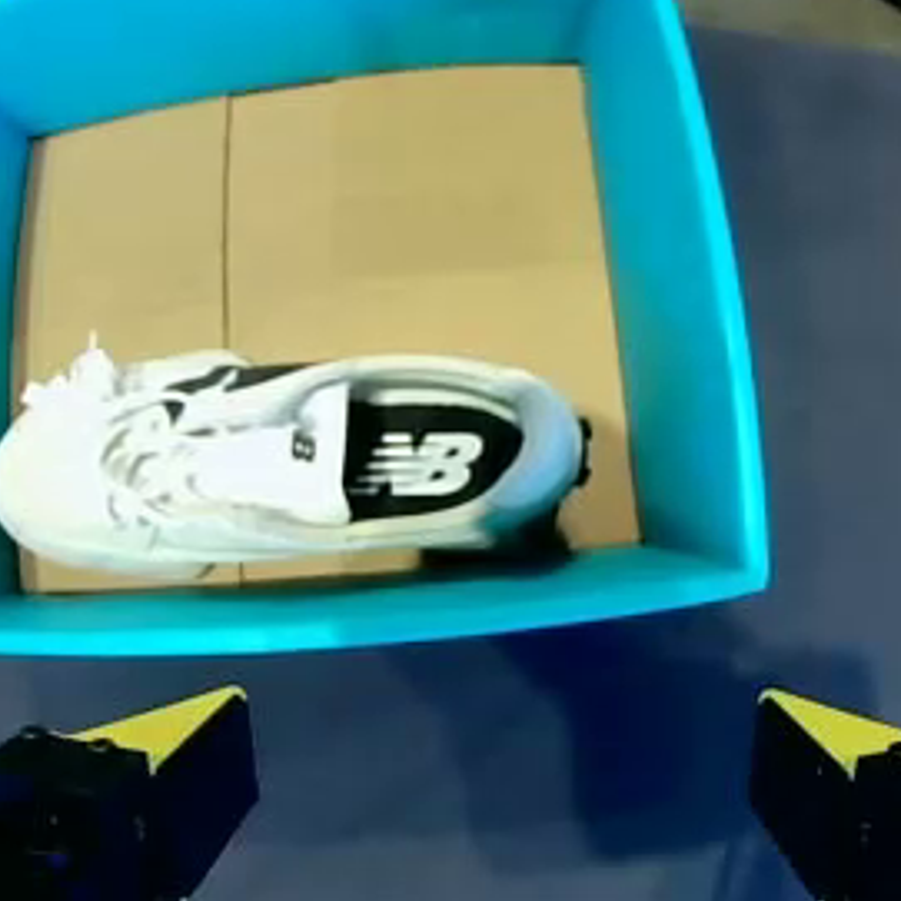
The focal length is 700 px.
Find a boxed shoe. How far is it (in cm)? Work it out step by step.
Position in the image: (277, 467)
Edges: (285, 561), (290, 365)
Apparent size = √((290 − 285)² + (561 − 365)²) = 196 px
Physical size ≈ 7.6 cm
Depth = focal length × physical size / apparent size = 700 × 7.6 / 196 = 27.1 cm
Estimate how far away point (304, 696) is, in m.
0.345
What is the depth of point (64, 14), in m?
0.246
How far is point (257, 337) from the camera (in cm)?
35.4
